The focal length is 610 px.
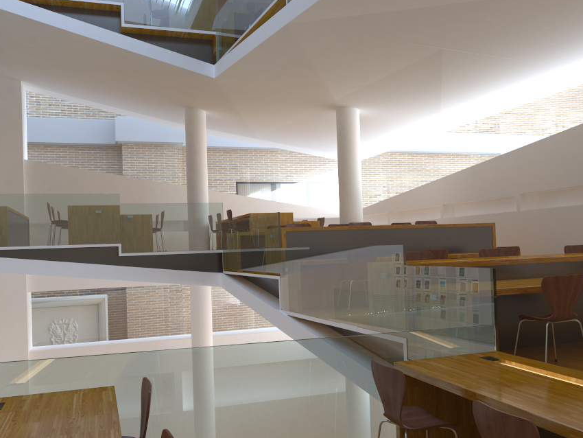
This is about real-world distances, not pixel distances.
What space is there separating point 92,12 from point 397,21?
5353mm

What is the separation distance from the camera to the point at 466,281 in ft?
13.8

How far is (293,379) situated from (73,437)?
1481mm

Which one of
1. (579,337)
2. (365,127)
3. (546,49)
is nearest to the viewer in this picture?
(579,337)

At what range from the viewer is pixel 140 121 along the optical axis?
1432cm

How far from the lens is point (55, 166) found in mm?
13478

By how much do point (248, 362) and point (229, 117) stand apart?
988cm

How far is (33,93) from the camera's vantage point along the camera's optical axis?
13656 millimetres

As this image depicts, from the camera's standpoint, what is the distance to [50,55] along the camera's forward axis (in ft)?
35.8

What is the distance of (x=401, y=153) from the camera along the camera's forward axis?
514 inches

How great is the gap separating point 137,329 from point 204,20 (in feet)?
24.0

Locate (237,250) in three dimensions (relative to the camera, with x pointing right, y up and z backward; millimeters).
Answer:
(-811, -483, -9210)

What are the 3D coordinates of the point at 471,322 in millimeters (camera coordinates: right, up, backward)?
(1253, -718, -4175)

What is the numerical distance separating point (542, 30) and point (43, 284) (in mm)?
10979

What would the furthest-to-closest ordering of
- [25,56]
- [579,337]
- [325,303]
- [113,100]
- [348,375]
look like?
1. [113,100]
2. [25,56]
3. [325,303]
4. [579,337]
5. [348,375]

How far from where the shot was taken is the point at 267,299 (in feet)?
26.9

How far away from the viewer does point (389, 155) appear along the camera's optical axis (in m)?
13.6

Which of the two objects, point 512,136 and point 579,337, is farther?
point 512,136

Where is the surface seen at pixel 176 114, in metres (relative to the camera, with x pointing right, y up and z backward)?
(-2.54, 2.30, -13.62)

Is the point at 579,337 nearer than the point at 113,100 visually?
Yes

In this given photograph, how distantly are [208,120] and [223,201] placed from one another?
201 cm

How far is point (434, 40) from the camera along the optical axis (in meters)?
7.39

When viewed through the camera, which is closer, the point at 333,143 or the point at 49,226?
the point at 49,226
